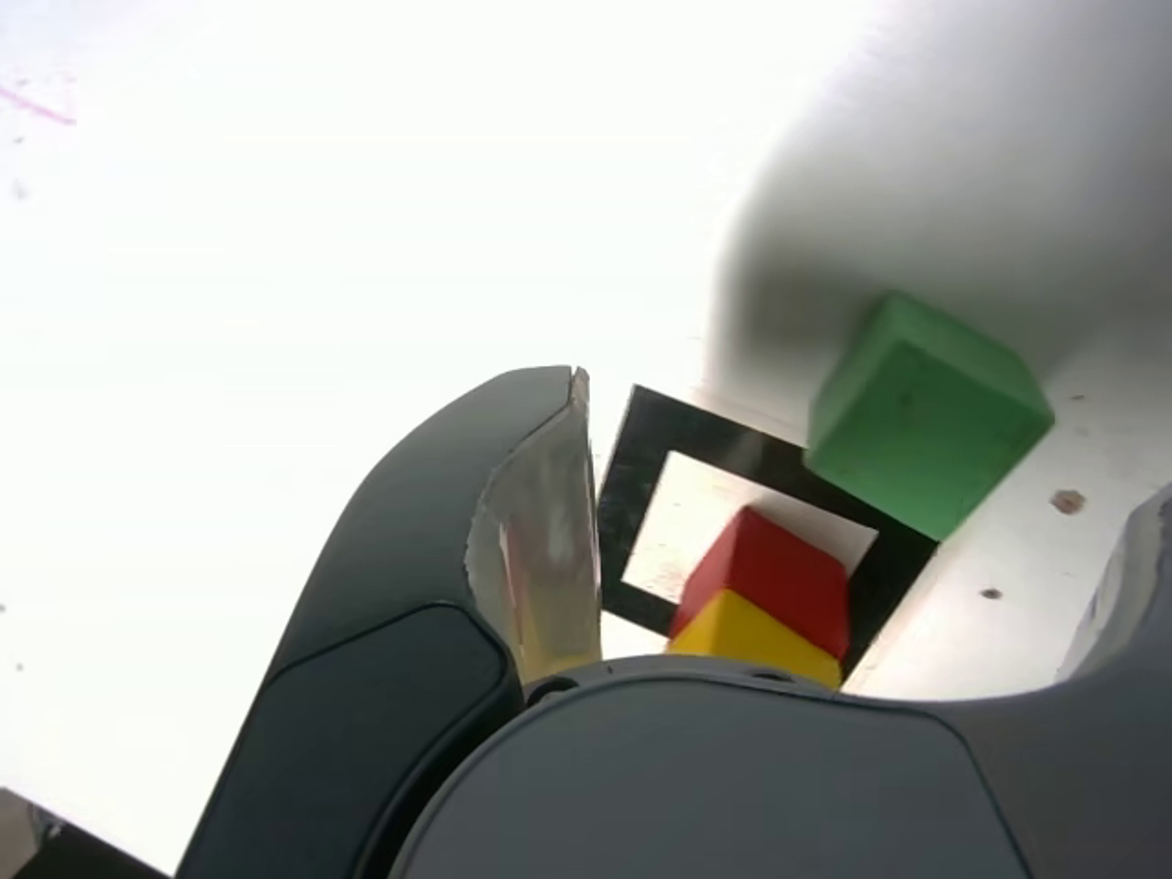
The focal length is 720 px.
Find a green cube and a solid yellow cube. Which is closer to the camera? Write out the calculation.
Green cube: at (929, 411), depth ≈ 16.3 cm
Solid yellow cube: at (735, 630), depth ≈ 19.5 cm
Compare the depths: 16.3 < 19.5
Closer: green cube
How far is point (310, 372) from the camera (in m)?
0.270
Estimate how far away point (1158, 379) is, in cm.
18.1
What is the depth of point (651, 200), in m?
0.200
